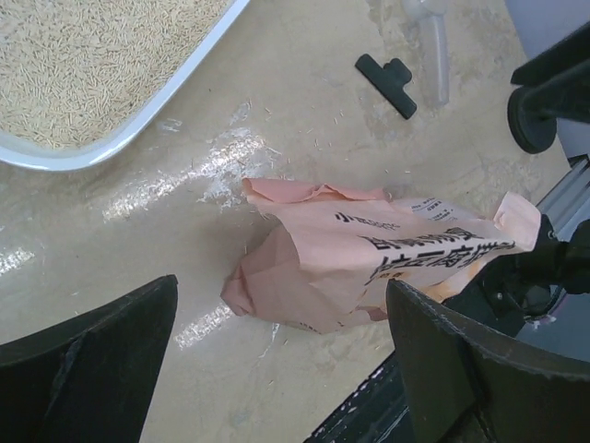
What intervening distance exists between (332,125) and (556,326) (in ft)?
1.630

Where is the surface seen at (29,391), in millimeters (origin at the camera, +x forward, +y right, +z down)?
(66, -50, 31)

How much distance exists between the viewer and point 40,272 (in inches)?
11.16

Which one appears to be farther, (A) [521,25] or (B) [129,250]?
(A) [521,25]

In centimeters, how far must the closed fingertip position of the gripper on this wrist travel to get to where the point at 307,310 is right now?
14.0

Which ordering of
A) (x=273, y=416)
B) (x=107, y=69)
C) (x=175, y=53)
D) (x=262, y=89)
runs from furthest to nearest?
(x=262, y=89) → (x=273, y=416) → (x=175, y=53) → (x=107, y=69)

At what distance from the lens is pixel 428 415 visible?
0.329 ft

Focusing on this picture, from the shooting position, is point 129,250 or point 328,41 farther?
point 328,41

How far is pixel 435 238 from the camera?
23.8 centimetres

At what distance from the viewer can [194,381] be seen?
329 mm

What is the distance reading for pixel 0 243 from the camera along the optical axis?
0.274m

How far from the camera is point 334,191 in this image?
29.7cm

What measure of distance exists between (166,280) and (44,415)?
6.7 centimetres

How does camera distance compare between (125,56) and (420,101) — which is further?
(420,101)

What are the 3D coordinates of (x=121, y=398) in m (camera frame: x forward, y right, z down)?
(0.100, -0.051, 0.049)

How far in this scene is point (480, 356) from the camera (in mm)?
73

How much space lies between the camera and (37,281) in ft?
0.925

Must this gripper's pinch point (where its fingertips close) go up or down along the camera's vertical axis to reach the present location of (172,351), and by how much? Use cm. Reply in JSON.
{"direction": "down", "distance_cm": 9.0}

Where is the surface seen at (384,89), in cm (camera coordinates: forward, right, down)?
(45.6, 10.7, -17.2)

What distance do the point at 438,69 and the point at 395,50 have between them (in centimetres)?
6.3

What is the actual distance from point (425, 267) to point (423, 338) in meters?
0.154

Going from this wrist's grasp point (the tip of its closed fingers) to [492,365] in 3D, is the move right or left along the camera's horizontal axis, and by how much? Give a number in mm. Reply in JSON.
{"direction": "right", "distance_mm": 45}

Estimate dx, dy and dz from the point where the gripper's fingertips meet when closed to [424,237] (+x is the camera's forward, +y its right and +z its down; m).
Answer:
(0.096, 0.092, -0.015)

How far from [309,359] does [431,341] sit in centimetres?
30.8

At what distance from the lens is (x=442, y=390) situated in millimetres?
91

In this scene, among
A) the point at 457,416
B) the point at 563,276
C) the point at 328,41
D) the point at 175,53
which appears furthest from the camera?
the point at 563,276

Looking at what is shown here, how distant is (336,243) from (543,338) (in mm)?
535
